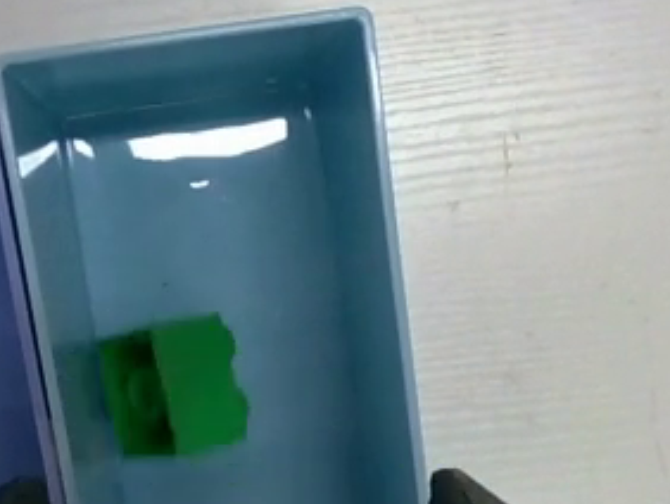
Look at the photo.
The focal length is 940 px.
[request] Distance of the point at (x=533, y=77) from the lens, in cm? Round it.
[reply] 27 centimetres
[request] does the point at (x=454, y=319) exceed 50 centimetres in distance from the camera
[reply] Nope
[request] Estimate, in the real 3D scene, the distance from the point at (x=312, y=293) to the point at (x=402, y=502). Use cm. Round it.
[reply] 7 centimetres
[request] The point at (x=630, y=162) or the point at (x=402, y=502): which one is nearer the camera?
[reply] The point at (x=402, y=502)
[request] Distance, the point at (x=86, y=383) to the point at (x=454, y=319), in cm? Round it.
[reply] 11 centimetres
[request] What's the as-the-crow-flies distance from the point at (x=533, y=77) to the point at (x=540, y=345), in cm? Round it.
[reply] 7 centimetres
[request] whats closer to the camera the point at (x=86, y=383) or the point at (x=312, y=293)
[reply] The point at (x=86, y=383)
